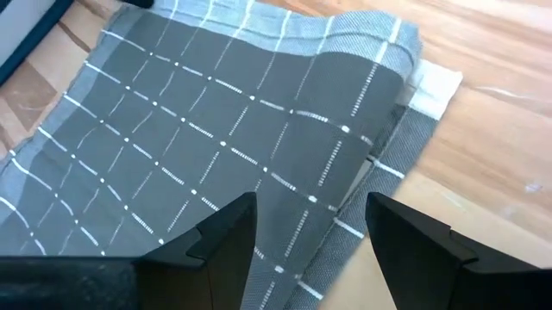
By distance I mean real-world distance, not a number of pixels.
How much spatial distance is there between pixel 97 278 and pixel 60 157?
23.0 centimetres

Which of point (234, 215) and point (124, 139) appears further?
point (124, 139)

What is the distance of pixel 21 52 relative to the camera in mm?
285

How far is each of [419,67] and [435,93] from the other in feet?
0.052

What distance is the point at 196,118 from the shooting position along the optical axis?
17.5 cm

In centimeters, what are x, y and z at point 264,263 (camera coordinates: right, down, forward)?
(-0.7, 4.9, 13.0)

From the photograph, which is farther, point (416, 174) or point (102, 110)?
point (102, 110)

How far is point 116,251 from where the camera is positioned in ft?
0.545

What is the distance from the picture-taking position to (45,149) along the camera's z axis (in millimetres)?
222

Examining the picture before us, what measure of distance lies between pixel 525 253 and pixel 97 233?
21.7 cm

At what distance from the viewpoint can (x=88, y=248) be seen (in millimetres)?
175

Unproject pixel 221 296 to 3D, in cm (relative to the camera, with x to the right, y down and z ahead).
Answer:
(-1.4, 3.3, 6.7)

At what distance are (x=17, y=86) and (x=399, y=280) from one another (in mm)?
374

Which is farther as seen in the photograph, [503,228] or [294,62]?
[294,62]

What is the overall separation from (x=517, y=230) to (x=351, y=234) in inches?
2.34

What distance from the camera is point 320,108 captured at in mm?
135

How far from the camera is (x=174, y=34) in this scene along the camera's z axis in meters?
0.209

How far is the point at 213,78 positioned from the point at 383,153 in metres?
0.115

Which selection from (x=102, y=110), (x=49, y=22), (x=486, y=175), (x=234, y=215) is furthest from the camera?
(x=49, y=22)

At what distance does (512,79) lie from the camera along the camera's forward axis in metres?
0.115

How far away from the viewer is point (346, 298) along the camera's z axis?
0.114 m

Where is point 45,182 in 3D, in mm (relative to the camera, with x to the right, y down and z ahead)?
(-179, 18, 212)

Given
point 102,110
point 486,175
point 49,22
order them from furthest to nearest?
point 49,22 > point 102,110 > point 486,175
